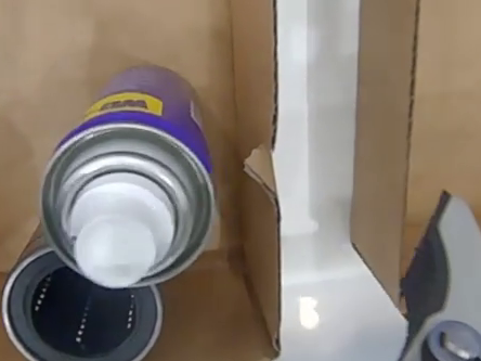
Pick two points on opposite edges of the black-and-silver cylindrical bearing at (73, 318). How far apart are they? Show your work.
Physical span: about 5.0 cm
Opposite edges: (3, 292), (152, 348)
Apparent span = sqrt((152 - 3)^2 + (348 - 292)^2) = 159 px
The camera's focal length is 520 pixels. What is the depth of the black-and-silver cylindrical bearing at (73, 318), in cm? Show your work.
Depth = focal length * physical span / apparent span = 520 * 5.0 / 159 = 16.4 cm
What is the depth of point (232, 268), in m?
0.227
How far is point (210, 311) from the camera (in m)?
0.204
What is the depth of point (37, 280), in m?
0.160
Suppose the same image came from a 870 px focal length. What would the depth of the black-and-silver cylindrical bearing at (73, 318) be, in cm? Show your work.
Depth = focal length * physical span / apparent span = 870 * 5.0 / 159 = 27.4 cm
